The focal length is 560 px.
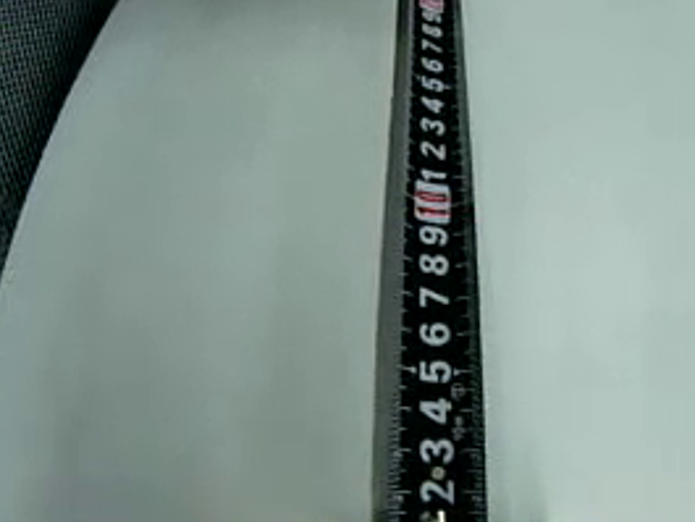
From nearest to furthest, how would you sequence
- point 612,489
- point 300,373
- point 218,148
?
1. point 612,489
2. point 300,373
3. point 218,148

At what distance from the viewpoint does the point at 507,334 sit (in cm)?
15.3

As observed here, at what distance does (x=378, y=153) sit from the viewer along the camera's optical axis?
0.19 meters

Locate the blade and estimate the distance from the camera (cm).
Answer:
(436, 250), 15.6 cm

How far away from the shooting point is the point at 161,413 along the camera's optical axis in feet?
0.52

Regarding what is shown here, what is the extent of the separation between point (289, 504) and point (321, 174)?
0.346 feet

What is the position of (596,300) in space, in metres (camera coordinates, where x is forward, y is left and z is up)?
(0.153, -0.073, -0.012)

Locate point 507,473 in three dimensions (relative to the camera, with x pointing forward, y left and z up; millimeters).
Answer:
(136, -41, -57)

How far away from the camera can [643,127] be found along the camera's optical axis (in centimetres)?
17.6

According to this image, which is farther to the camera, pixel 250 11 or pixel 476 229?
pixel 250 11

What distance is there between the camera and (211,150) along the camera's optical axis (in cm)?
19.9

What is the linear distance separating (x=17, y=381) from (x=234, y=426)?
9.0 cm

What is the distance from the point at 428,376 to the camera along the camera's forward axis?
0.14 m

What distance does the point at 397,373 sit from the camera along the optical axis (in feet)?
0.46

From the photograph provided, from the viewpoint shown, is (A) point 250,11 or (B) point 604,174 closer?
(B) point 604,174

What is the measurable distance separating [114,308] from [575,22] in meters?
0.21

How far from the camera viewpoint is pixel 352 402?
151 millimetres

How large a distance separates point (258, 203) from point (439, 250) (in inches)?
2.57
